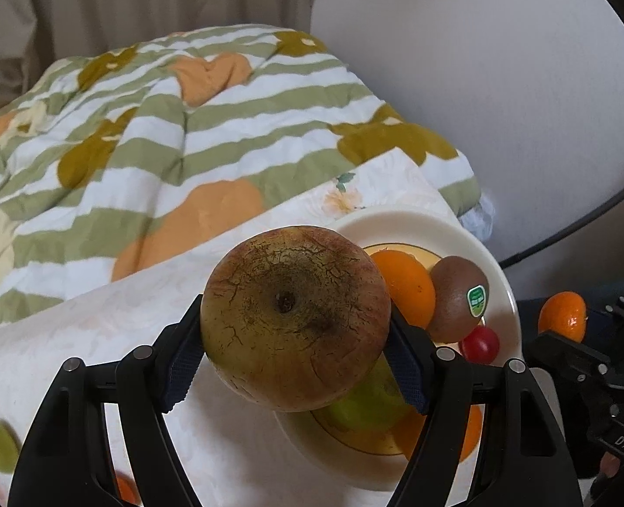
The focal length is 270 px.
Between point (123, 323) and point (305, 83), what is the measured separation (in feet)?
2.07

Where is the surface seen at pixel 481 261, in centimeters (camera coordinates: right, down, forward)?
(14.0, 1.0, 19.0)

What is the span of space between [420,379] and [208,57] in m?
0.85

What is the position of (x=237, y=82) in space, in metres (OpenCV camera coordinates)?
(-0.179, -0.417, 0.541)

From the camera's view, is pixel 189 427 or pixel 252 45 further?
pixel 252 45

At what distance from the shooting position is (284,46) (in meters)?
0.64

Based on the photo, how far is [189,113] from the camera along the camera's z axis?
48.3cm

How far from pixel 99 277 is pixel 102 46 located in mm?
1061

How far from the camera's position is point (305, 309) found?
0.08 m

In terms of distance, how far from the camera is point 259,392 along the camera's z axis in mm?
72

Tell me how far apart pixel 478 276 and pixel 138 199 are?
1.379 feet

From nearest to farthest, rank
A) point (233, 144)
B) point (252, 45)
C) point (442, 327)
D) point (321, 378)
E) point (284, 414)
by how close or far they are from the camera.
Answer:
point (321, 378), point (284, 414), point (442, 327), point (233, 144), point (252, 45)

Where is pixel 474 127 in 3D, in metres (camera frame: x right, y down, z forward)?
(0.427, -0.312, 0.544)

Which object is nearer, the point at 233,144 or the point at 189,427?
the point at 189,427

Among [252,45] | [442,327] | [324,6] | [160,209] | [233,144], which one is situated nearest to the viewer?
[442,327]

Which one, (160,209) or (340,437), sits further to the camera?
(160,209)

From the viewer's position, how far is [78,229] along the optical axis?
10.87 inches

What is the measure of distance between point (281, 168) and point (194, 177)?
157 millimetres

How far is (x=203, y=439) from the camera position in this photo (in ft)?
0.43

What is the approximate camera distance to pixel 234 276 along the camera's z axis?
0.09 m

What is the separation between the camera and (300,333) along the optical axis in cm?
7.4

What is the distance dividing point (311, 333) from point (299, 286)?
0.01 metres

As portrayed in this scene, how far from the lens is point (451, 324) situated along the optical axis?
0.512ft
